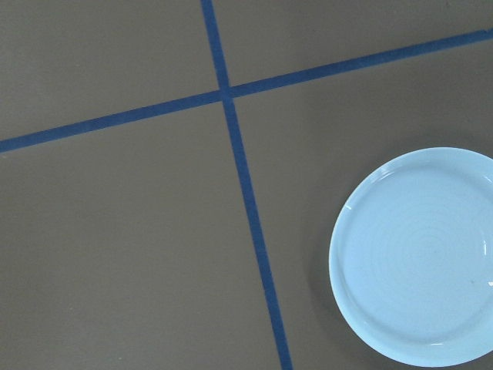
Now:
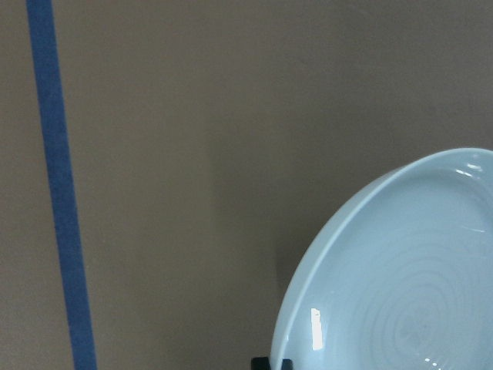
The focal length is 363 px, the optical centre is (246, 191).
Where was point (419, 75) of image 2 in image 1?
[458, 111]
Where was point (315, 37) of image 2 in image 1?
[379, 106]
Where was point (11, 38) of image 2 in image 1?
[219, 148]
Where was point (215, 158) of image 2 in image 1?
[329, 190]
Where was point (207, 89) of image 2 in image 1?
[319, 152]
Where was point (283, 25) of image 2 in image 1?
[358, 104]
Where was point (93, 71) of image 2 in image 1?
[258, 155]
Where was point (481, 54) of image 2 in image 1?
out of view
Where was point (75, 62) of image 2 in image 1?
[249, 153]
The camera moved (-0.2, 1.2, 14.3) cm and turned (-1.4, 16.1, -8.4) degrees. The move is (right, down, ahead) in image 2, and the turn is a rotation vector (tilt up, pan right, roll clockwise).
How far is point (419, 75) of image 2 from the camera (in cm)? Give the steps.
Same point in image 1: (458, 111)
Lens distortion: small
Without the rotation = (458, 111) rotated by (1.4, -16.1, 8.4) degrees = (347, 133)
Shift in x = 347 - 419 = -72 px
Pixels from centre = 347 - 246 = 101 px
Depth = (focal length * move right - pixels from centre * move ahead) / shift = (363 * (-0.2) - 101 * 14.3) / (-72) = (-72.6 - 1444.3) / (-72) = -1516.9 / (-72) = 21.1 cm
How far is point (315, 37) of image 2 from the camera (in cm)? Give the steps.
Same point in image 1: (379, 106)
Lens distortion: small
Without the rotation = (379, 106) rotated by (1.4, -16.1, 8.4) degrees = (283, 114)
Shift in y = 114 - 37 = 77 px
Pixels from centre = 114 - 191 = -77 px
Depth = (focal length * move down - pixels from centre * move ahead) / shift = (363 * 1.2 - (-77) * 14.3) / 77 = (435.6 - (-1101.1)) / 77 = 1536.7 / 77 = 20.0 cm
